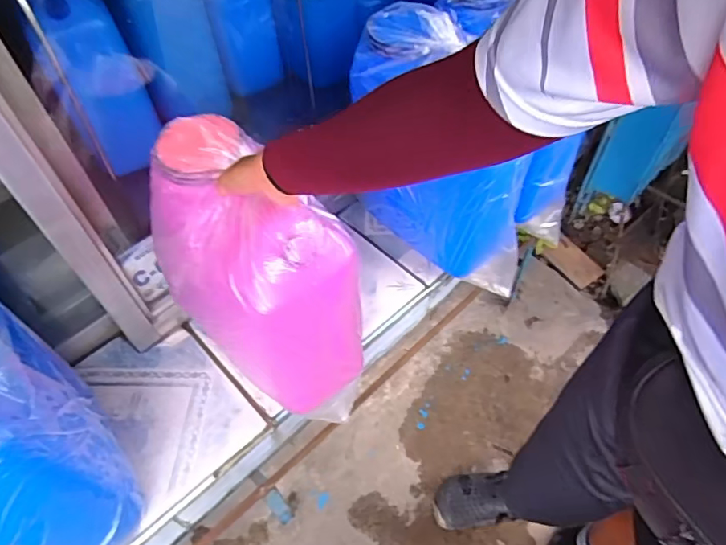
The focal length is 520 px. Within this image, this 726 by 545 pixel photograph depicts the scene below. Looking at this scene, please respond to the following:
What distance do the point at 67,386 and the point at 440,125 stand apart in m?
0.588

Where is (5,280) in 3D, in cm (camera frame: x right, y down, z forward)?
(-71.6, 1.7, 104.0)

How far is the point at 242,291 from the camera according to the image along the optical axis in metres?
0.620

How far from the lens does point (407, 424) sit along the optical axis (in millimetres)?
1263

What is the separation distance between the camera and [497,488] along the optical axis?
42.33 inches

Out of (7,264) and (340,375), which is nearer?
(340,375)

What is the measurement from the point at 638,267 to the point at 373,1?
100.3 cm

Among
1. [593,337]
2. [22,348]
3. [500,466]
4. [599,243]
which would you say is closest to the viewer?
[22,348]

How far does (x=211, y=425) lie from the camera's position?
0.883 metres

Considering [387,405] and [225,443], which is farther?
[387,405]

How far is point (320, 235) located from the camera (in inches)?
24.31

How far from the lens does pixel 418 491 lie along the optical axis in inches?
46.16

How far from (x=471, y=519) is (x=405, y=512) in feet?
0.480

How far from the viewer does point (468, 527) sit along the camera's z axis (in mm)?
1105

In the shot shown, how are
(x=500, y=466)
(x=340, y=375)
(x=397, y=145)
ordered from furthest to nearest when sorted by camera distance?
1. (x=500, y=466)
2. (x=340, y=375)
3. (x=397, y=145)

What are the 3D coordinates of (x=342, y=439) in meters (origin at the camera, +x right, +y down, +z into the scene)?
(-0.049, 0.402, 1.252)

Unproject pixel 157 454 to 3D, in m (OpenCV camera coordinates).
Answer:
(-0.336, 0.298, 0.851)

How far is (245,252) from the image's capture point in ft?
2.003

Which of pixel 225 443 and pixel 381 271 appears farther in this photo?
pixel 381 271

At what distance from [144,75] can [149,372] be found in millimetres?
509

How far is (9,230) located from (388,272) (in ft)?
3.090

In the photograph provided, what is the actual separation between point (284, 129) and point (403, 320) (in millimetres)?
684

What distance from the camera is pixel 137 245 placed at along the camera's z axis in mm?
882
